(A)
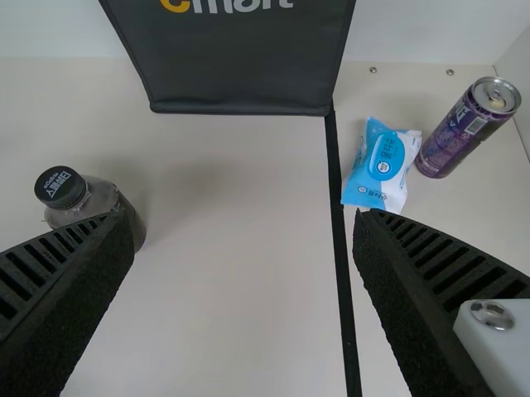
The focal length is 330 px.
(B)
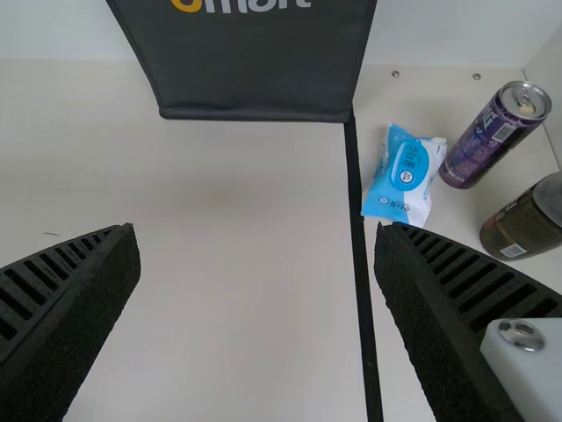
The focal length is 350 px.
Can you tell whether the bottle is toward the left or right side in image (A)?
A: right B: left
B: left

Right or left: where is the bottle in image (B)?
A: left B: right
B: right

